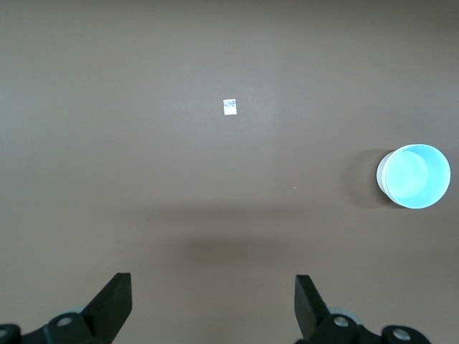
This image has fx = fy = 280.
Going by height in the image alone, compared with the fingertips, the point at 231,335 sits lower.
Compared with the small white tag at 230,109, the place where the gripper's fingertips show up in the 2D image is lower.
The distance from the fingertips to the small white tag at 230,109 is 17 inches.
